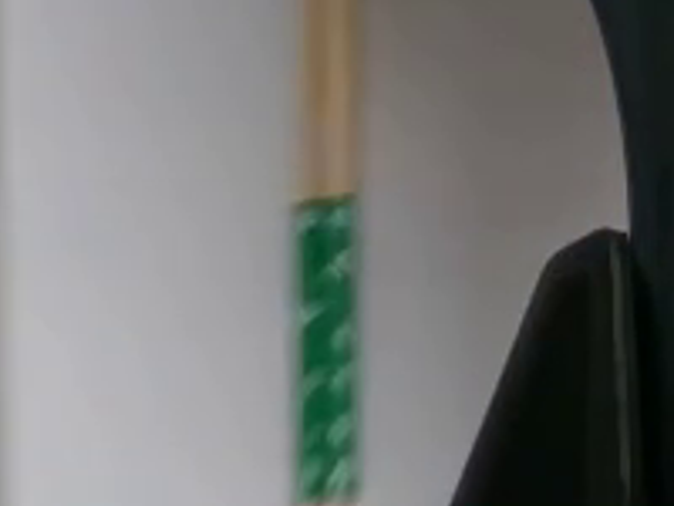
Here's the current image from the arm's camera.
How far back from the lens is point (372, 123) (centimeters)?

27.2

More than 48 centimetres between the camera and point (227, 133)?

no

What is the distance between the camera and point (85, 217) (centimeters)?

29.0

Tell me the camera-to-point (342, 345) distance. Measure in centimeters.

27.6

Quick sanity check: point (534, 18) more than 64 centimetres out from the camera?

no

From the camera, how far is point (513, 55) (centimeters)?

25.9

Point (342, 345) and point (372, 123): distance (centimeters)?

5.4

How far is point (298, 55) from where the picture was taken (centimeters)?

27.6

